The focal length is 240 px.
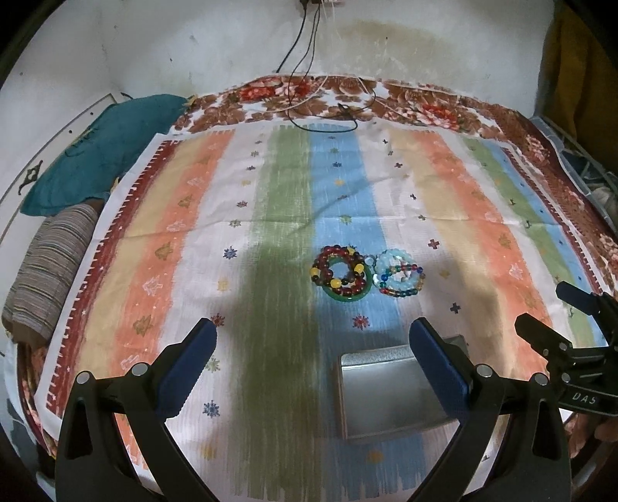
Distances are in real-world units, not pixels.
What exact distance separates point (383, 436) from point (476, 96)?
127.8cm

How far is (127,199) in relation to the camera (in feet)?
1.491

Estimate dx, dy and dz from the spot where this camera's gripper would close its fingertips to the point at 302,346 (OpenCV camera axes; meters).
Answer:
(-0.012, 0.075, 0.141)

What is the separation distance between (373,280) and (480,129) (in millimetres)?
828

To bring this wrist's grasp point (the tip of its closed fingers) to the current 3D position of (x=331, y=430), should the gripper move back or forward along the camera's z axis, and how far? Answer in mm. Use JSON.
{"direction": "forward", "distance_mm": 77}

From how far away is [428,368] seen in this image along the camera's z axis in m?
0.086

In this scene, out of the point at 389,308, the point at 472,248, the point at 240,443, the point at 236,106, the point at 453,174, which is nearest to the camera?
the point at 240,443

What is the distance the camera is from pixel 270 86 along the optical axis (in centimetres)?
74.2

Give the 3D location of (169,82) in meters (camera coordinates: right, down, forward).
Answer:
(-0.613, -0.739, 0.673)

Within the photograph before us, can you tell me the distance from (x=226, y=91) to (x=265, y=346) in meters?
0.937

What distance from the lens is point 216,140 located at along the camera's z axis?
58.2 centimetres

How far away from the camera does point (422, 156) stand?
528 millimetres

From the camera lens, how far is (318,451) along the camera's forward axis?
0.626 ft

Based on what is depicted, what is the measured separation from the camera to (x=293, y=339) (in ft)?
0.906

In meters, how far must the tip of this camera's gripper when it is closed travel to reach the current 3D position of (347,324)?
0.176

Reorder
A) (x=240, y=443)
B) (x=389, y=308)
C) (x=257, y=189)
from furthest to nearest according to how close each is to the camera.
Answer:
(x=257, y=189)
(x=389, y=308)
(x=240, y=443)

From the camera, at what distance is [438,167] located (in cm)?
50.1

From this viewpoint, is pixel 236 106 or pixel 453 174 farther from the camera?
pixel 236 106

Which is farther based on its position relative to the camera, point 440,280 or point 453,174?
point 453,174

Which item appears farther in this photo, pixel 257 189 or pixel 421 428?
pixel 257 189

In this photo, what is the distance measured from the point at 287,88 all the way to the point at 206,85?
1.146 feet

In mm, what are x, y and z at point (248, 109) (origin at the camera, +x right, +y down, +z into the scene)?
(-221, -495, 680)

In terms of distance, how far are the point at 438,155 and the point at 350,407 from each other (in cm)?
61.5

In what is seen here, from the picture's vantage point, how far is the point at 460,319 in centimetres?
28.2

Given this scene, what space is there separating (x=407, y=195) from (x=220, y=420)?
1.551 ft

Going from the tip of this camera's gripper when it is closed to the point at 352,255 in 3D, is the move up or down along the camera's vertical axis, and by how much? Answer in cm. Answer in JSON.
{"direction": "up", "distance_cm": 3.3}

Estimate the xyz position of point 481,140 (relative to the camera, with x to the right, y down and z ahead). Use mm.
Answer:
(602, -408, 621)
